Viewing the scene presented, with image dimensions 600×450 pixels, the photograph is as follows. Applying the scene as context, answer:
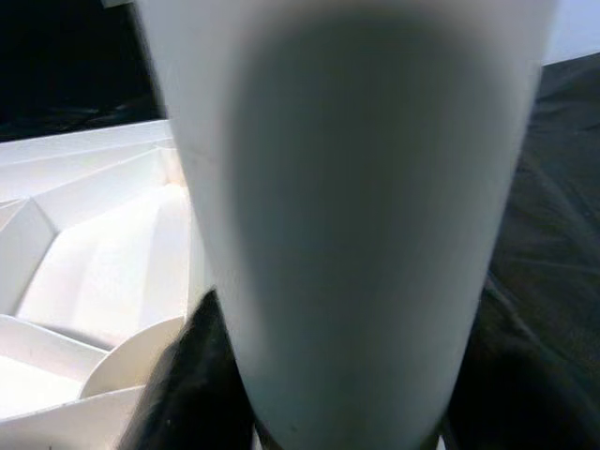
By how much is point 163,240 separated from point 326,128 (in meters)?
0.26

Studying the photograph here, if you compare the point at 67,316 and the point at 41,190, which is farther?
the point at 41,190

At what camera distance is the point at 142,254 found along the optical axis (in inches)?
10.59

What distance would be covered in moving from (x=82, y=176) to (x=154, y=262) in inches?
4.55

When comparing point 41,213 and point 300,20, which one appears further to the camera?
point 41,213

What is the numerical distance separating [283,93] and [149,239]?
0.27 m

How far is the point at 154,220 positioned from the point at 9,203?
0.359 feet

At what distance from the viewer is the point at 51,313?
0.22 m

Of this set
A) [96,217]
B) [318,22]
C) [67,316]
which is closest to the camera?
[318,22]

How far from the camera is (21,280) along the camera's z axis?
24.4 cm

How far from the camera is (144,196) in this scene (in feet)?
1.06

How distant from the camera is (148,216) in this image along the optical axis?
307 mm

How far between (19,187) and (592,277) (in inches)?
17.14

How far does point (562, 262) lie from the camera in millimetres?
272

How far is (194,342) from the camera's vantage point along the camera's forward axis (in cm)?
6.2

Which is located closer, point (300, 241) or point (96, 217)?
point (300, 241)

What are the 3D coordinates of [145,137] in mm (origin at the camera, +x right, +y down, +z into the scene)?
(-140, -75, 341)

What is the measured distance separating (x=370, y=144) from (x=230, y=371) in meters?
0.04

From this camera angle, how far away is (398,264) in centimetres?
5.2

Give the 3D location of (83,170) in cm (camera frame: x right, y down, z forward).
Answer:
(-18.3, -4.2, 31.8)

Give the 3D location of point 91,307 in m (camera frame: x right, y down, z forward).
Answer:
(-0.125, 0.053, 0.224)

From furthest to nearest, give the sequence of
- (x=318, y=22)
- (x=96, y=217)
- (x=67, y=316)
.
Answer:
1. (x=96, y=217)
2. (x=67, y=316)
3. (x=318, y=22)

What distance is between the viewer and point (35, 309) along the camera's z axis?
0.22m
